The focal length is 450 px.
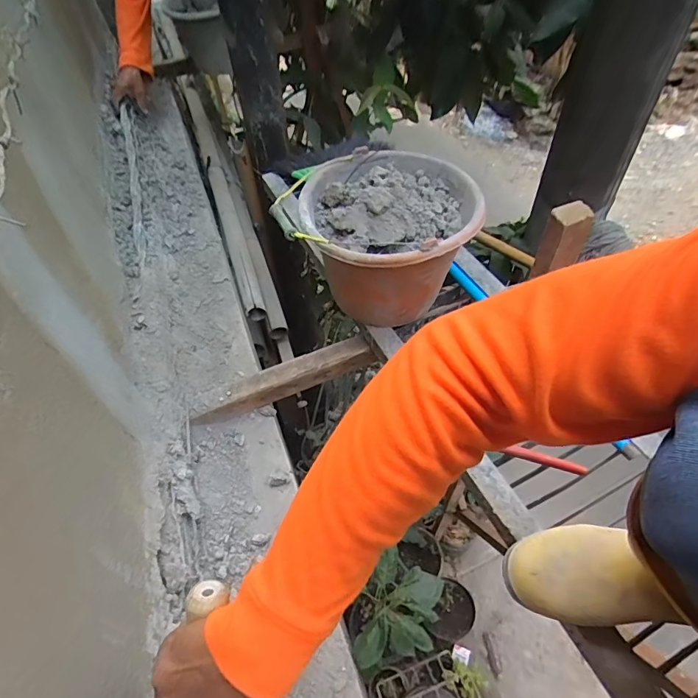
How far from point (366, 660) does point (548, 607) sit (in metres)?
0.95

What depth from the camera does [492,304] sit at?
288mm

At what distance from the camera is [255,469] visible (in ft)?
2.38

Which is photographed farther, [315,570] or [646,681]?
[646,681]

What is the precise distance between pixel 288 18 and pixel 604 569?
2.14 meters

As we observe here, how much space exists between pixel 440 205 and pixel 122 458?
58.2cm

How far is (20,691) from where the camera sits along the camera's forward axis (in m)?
0.26

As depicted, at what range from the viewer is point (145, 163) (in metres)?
1.17

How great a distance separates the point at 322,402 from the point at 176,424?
1.59 metres

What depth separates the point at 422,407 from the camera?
28.3 cm

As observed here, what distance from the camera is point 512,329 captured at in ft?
0.88

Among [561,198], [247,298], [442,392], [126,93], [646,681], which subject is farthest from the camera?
[561,198]

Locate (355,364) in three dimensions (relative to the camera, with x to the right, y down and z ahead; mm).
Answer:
(13, 27, 800)

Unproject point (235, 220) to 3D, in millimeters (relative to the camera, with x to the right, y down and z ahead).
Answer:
(-344, -391, 1358)

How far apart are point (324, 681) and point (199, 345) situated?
1.904 feet

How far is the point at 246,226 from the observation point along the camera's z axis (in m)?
1.44

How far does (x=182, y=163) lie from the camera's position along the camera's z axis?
4.106 feet

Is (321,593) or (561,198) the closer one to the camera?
(321,593)

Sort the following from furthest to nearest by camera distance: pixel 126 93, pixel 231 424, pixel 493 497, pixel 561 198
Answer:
pixel 561 198, pixel 126 93, pixel 231 424, pixel 493 497

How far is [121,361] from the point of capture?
24.88 inches

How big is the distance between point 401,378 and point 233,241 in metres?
1.10

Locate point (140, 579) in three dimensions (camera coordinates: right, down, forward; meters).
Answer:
(-0.220, 0.243, 0.470)

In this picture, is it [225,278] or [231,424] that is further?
[225,278]
